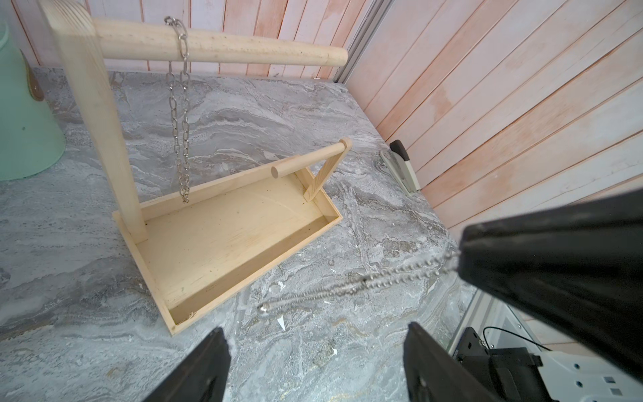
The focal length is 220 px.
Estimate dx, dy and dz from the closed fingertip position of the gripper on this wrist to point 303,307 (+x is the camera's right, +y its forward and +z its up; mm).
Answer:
(-19, 252, -97)

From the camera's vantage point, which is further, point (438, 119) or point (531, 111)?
point (438, 119)

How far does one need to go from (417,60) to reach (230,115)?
51.7cm

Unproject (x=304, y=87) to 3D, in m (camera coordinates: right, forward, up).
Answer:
(-0.033, 0.630, 0.308)

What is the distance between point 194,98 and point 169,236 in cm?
26.8

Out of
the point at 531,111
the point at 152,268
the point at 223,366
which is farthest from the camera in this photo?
the point at 531,111

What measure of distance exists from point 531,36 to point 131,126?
775mm

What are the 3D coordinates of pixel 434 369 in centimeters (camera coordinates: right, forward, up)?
(3.7, 7.0, -4.8)

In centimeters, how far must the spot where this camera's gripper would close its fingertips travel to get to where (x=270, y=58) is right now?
19.4

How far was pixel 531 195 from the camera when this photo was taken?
21.09 inches

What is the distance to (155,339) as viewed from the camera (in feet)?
0.83

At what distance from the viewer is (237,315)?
302 mm

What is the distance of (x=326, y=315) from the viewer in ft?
1.18

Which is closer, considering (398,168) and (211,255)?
(211,255)

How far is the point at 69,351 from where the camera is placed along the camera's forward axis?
0.724 feet

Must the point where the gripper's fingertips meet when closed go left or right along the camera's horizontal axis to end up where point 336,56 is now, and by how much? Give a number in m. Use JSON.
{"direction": "right", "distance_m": 0.022}

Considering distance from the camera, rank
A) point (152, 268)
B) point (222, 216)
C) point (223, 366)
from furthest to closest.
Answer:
point (222, 216) > point (152, 268) > point (223, 366)

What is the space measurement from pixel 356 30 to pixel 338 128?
287mm

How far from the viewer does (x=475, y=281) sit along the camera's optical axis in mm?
76

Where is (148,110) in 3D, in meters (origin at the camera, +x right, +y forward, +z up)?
(-0.283, 0.380, 0.151)

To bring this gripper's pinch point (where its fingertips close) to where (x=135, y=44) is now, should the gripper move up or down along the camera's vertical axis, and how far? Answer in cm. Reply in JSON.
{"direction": "up", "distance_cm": 13.4}

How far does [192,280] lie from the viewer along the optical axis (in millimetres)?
294

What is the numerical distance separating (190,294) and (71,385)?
0.12 meters

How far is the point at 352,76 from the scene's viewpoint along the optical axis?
74.9cm

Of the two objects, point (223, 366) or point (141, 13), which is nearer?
point (223, 366)

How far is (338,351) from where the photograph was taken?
1.119 ft

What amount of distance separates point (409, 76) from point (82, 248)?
762mm
